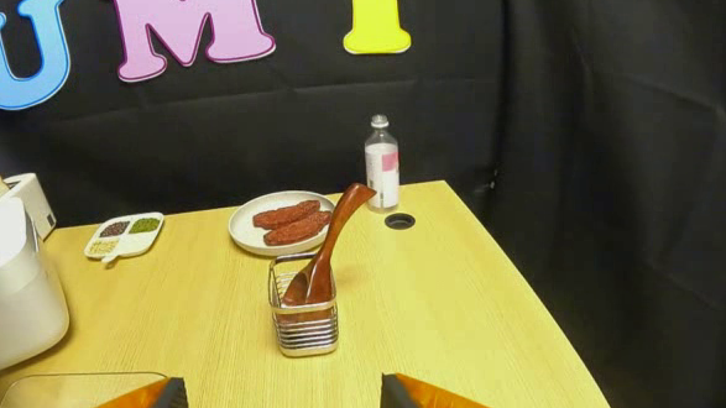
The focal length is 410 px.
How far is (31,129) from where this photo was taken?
67.8 cm

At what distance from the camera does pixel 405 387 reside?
0.127 meters

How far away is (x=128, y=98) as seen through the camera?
74.2 centimetres

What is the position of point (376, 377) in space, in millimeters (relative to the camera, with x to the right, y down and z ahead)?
(24, 219, 407)

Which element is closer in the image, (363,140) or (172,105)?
(172,105)

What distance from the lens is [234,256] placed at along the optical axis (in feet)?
2.117

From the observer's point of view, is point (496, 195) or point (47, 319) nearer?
point (47, 319)

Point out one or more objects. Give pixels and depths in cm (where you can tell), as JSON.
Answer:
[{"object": "small bottle", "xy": [380, 163], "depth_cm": 71.0}, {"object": "cooker", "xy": [0, 308], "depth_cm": 32.7}, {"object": "clear dish", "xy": [78, 399]}, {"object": "wooden table", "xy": [449, 314], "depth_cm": 49.6}, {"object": "wire chopstick holder", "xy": [304, 327]}, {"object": "wooden spoon", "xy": [330, 241], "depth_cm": 46.9}]

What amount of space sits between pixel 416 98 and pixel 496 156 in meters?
0.314

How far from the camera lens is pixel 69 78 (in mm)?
667

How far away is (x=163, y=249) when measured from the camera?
0.670 m

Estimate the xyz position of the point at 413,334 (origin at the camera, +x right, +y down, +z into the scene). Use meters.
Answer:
(0.069, 0.182, 0.469)

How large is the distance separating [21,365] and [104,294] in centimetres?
20.8

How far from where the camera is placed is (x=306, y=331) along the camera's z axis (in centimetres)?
43.3

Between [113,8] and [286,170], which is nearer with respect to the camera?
[113,8]

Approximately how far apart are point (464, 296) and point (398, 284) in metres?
0.097

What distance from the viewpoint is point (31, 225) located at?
0.428m

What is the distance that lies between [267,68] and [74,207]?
0.630m
